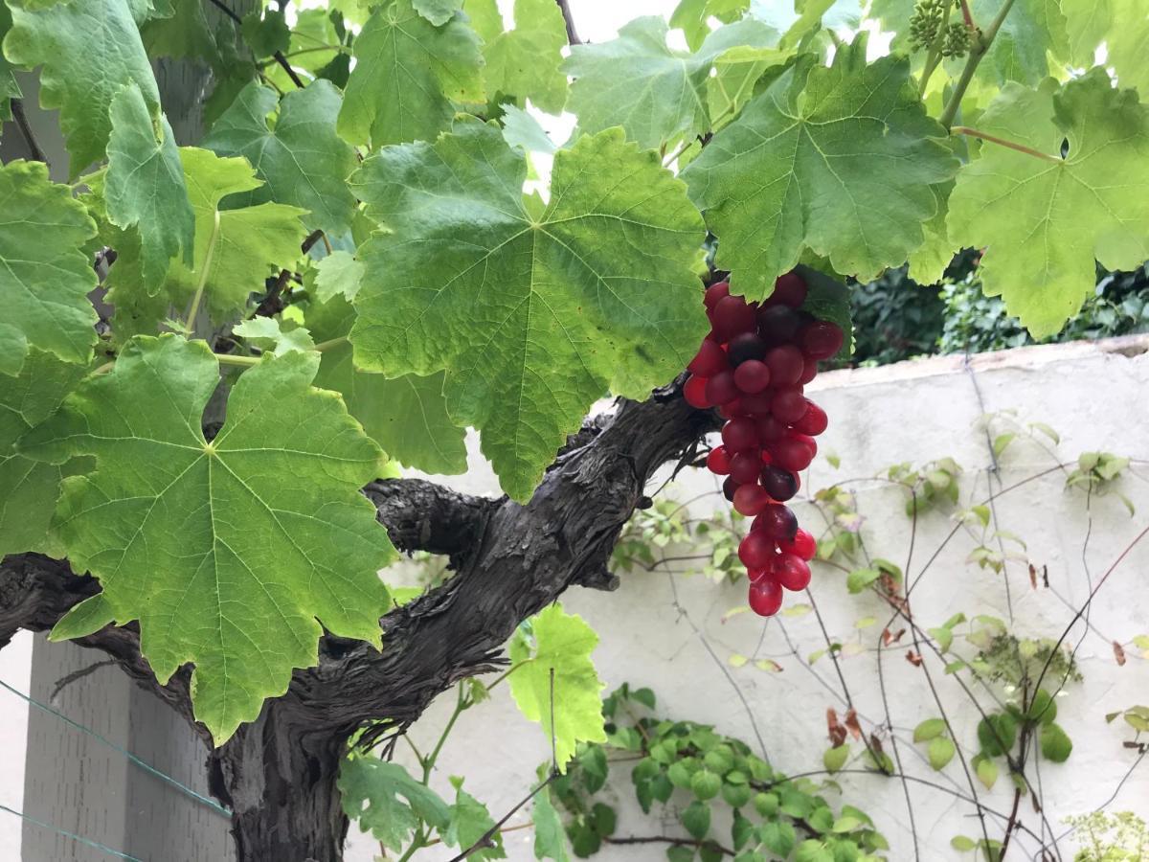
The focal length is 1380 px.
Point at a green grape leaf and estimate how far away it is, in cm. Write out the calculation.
Pixel: (220, 518)
Edge pixels: (121, 352), (314, 663)
Size in pixels = √((314 - 121)² + (663 - 352)²) = 366 px
Actual size ≈ 15.3 cm
Depth = focal length · actual size / size in pixels = 1380 · 15.3 / 366 = 57.7 cm
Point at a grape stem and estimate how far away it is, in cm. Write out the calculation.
Pixel: (1004, 143)
Edge pixels: (950, 128), (1061, 161)
Size in pixels = √((1061 - 950)² + (161 - 128)²) = 116 px
Actual size ≈ 5.0 cm
Depth = focal length · actual size / size in pixels = 1380 · 5.0 / 116 = 59.5 cm
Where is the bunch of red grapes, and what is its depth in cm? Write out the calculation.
Pixel: (764, 421)
Edge pixels: (771, 615), (777, 280)
Size in pixels = √((777 - 771)² + (615 - 280)²) = 335 px
Actual size ≈ 16.1 cm
Depth = focal length · actual size / size in pixels = 1380 · 16.1 / 335 = 66.3 cm
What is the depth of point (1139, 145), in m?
0.61
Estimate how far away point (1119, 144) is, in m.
0.61
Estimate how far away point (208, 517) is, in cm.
58.4
